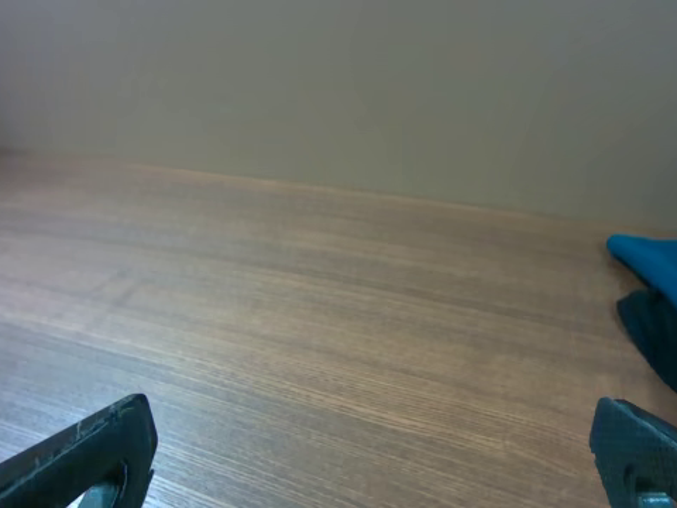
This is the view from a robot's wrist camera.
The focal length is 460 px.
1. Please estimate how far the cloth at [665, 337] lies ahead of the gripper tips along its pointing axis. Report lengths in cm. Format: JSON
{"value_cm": 23.8}
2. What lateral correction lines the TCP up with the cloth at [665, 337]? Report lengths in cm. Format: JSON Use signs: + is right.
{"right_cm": 22.8}
